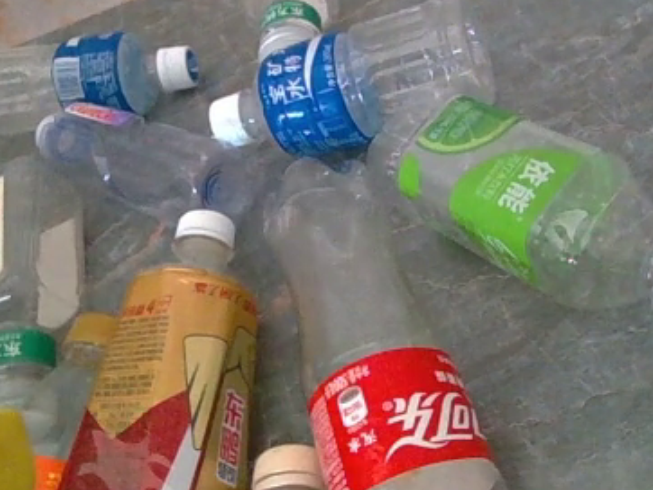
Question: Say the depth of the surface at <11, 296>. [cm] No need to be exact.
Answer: Roughly 40 cm from the viewpoint.

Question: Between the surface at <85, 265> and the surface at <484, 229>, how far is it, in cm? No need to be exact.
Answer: Roughly 28 cm in a straight line.

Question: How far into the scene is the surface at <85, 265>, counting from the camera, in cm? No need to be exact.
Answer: Its depth is about 46 cm.

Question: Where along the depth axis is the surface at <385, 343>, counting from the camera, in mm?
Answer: Close to 271 mm.

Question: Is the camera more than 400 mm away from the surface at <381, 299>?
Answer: no

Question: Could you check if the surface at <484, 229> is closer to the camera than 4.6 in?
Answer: no

